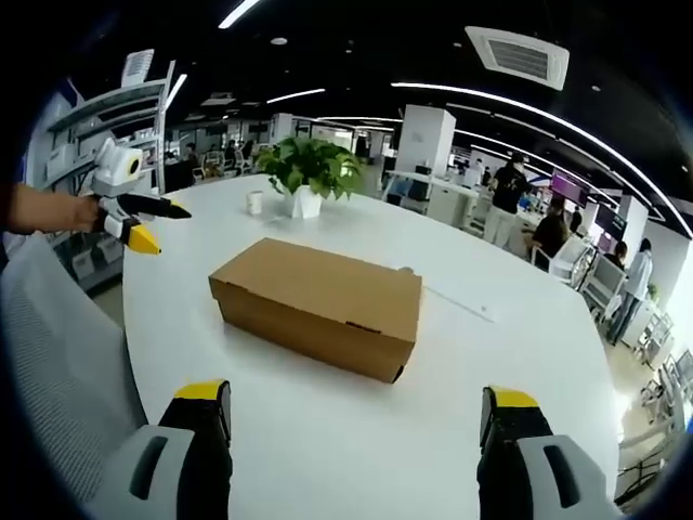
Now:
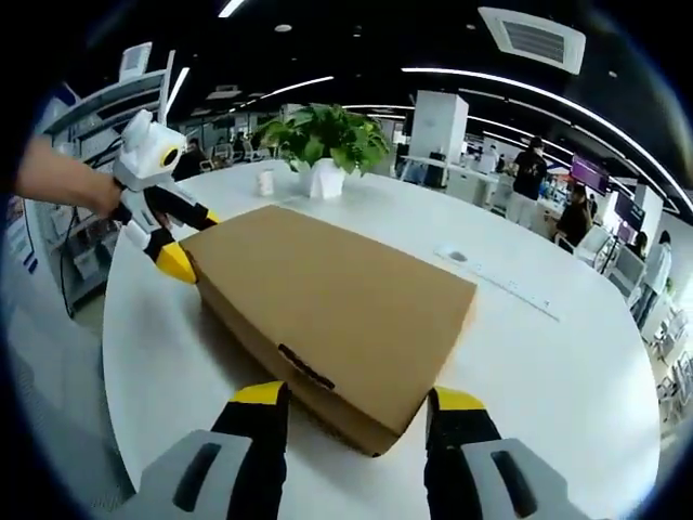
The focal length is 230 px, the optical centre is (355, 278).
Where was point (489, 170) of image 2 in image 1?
[474, 183]
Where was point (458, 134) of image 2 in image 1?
[444, 148]
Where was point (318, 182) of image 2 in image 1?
[299, 205]
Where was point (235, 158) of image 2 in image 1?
[226, 166]
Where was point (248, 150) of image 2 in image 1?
[239, 158]
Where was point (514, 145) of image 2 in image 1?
[501, 158]
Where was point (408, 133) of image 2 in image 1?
[396, 147]
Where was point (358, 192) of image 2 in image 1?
[335, 211]
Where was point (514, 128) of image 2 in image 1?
[501, 142]
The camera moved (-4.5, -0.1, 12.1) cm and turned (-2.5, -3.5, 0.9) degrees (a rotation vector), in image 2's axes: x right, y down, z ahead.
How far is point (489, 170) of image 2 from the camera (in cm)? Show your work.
In image 1: (474, 183)
Lens distortion: too large to triangulate
Estimated depth ≈ 432.8 cm
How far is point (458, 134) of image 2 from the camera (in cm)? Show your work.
In image 1: (444, 148)
Lens distortion: too large to triangulate
Estimated depth ≈ 439.2 cm
